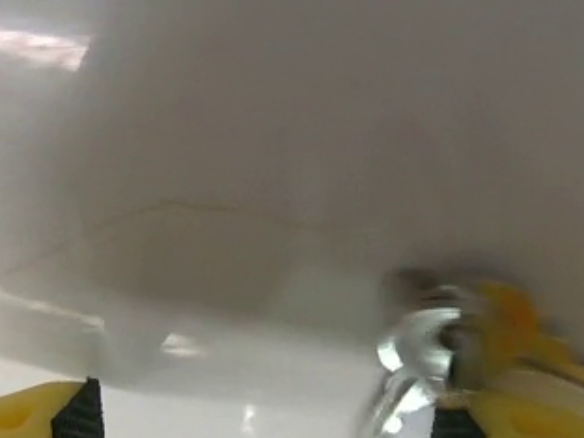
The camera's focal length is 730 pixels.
Out of the key near (448, 353) and the point at (262, 30), closest to the camera is the point at (262, 30).
The distance between the lens and the point at (500, 399) is 8.8 centimetres.
The 3D distance between the point at (262, 30) and the point at (319, 161) comes to 1.6 centimetres.
The distance between the camera and the point at (504, 328) comes out to 8.7 centimetres.
The distance between the lens and the point at (277, 47) is 7.1 centimetres.
